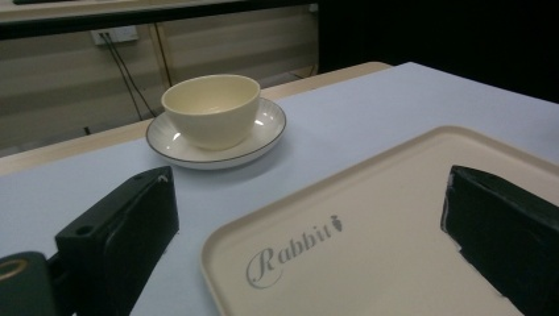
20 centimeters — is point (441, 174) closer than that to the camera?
No.
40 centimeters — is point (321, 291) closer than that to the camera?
Yes.
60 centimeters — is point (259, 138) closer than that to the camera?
Yes.
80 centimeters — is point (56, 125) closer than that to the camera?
No.
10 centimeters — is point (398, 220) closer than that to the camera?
No.
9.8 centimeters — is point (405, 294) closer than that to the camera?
No.
